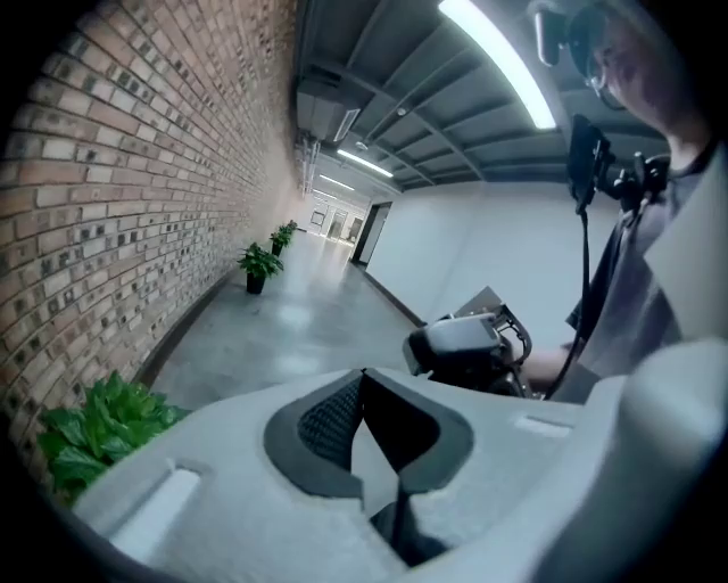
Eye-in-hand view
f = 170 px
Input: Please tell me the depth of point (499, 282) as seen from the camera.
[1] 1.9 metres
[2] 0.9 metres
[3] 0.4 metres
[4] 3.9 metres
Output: 1
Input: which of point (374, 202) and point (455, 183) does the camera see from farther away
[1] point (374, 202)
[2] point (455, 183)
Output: 1
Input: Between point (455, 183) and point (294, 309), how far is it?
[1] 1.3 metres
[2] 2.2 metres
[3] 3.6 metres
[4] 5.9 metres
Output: 3
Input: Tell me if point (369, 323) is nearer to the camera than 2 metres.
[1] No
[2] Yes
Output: 1
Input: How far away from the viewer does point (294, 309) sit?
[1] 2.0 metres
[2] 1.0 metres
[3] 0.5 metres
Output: 1
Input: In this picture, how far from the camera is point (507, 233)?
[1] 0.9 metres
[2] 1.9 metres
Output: 2
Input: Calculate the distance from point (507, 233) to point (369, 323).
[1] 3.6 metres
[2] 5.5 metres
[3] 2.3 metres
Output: 3
